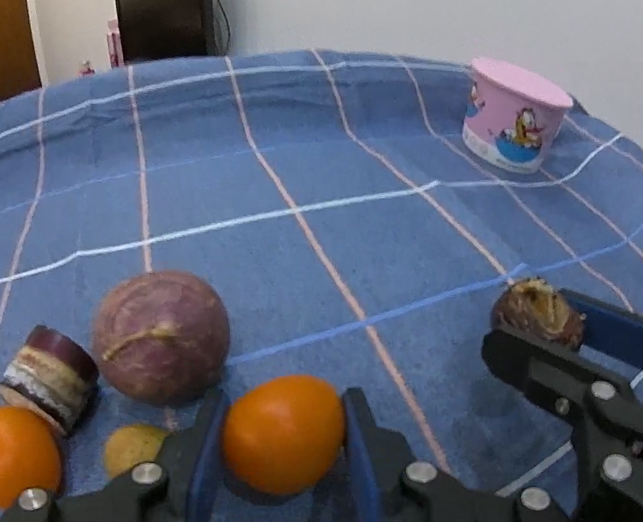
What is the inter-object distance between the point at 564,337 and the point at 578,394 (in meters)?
0.031

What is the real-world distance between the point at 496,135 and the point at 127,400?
341 mm

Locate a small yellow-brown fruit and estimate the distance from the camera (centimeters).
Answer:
(133, 447), 9.7 centimeters

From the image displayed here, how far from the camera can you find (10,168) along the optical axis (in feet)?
0.811

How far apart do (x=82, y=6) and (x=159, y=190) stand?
306.1 cm

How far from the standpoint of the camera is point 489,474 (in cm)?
11.8

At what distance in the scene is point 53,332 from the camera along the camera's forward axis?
115 mm

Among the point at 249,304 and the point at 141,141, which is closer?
the point at 249,304

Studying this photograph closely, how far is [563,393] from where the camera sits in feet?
0.286

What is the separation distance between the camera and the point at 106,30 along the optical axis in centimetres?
197.4

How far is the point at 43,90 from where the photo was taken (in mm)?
270

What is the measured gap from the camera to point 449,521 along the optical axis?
5.9 centimetres

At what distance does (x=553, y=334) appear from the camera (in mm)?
112

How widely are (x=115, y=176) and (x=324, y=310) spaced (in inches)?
7.85

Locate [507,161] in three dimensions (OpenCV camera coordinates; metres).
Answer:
(0.172, -0.094, 0.319)

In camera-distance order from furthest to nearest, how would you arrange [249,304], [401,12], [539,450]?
[401,12], [249,304], [539,450]

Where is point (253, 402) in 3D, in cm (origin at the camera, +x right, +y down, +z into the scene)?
(-1.8, 3.9, 10.1)

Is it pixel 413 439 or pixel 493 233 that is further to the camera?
pixel 493 233

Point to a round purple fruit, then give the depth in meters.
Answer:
(161, 336), 0.105 meters
